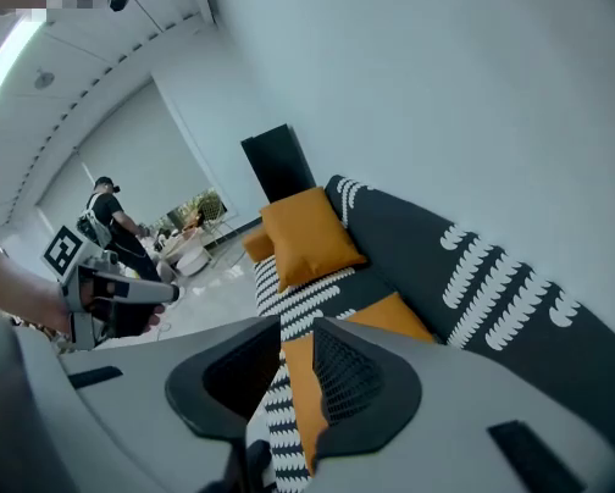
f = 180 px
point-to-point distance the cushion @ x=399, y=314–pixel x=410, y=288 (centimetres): 10
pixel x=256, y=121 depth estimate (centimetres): 183
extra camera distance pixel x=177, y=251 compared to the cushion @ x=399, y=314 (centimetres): 165
